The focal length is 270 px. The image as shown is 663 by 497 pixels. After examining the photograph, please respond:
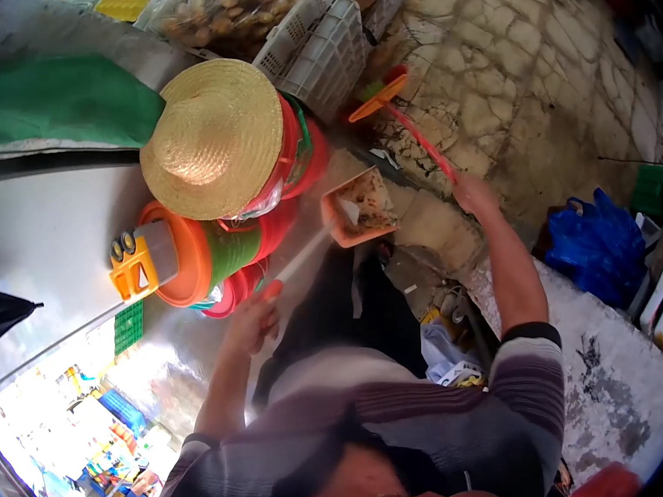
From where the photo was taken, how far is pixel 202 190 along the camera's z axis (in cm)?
50.9

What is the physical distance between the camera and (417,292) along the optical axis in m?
1.351

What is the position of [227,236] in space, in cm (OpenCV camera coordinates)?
(-29.2, -3.1, 71.1)

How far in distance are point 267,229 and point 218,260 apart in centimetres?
29.2

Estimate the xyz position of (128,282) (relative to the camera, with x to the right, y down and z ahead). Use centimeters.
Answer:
(-54.2, 9.9, 56.0)

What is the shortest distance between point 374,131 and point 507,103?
0.742 metres

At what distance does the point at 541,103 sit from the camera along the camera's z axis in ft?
3.056

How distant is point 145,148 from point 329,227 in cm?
61.5

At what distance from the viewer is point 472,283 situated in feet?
3.343

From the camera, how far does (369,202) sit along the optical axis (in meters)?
1.041

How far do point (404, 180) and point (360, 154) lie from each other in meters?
0.215

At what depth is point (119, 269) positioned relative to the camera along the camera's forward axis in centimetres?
54.0

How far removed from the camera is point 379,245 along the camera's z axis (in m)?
1.269

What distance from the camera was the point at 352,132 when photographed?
109.2cm

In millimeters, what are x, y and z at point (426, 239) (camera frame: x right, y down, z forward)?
(413, -36, 1109)

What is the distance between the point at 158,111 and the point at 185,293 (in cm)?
48.9

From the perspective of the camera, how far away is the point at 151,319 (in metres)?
1.737
